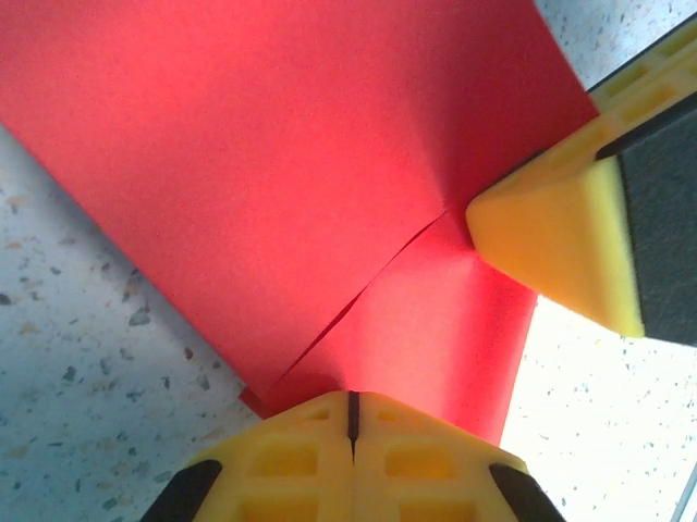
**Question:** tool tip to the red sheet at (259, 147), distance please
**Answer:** That's about 0.060 meters.

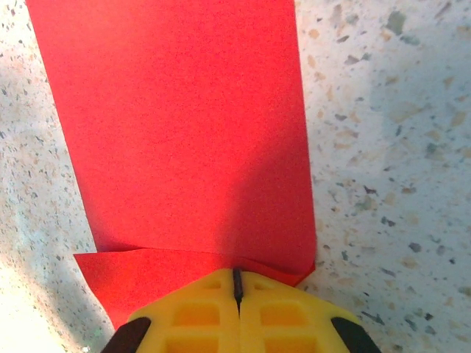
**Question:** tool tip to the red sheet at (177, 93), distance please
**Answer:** That's about 0.064 meters.

